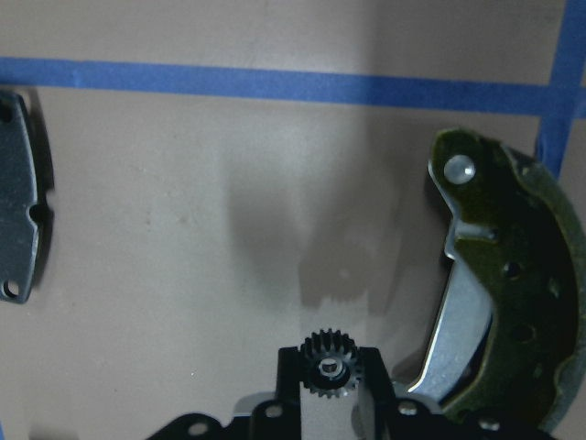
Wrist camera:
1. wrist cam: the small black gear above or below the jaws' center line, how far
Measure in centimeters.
Around 1.2 cm up, I think.
